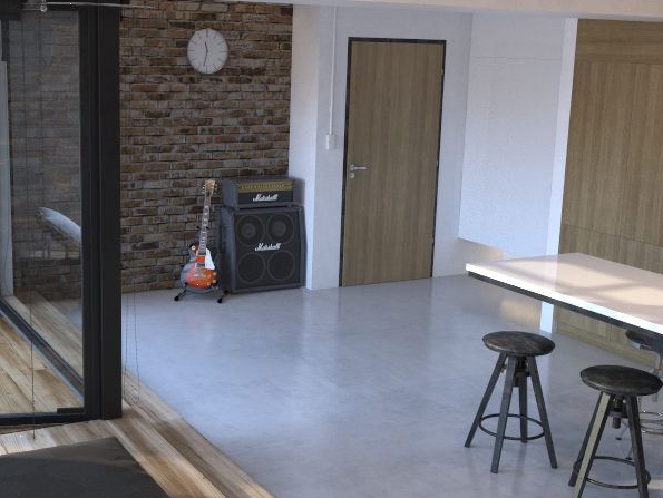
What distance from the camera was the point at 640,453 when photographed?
4442mm

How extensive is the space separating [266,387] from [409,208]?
324 centimetres

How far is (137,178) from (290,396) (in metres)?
2.85

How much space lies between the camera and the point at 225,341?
6.89 m

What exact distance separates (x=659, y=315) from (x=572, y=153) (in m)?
2.83

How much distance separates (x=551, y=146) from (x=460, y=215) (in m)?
1.32

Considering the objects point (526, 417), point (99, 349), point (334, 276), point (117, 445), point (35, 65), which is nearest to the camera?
point (117, 445)

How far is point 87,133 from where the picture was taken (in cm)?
457

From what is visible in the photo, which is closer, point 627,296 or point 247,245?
point 627,296

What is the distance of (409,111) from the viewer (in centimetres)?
861

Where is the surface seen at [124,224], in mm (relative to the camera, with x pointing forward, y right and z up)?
(7954, -1684, 199)

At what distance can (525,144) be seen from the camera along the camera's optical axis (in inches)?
327

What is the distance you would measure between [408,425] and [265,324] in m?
2.10

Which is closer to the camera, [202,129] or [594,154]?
[594,154]

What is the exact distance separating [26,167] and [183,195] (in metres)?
3.82

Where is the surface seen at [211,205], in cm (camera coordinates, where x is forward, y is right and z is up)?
(832, -102, 37)

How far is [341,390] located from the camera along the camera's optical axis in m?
6.01

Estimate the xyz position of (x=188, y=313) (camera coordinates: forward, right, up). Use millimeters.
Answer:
(7564, -1099, -498)

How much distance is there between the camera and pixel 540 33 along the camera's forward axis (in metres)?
8.07

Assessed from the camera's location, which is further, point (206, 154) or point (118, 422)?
point (206, 154)

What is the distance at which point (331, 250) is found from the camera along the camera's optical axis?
848cm

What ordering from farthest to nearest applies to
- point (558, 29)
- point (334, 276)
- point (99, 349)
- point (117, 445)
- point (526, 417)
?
point (334, 276)
point (558, 29)
point (526, 417)
point (99, 349)
point (117, 445)

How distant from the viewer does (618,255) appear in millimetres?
6816
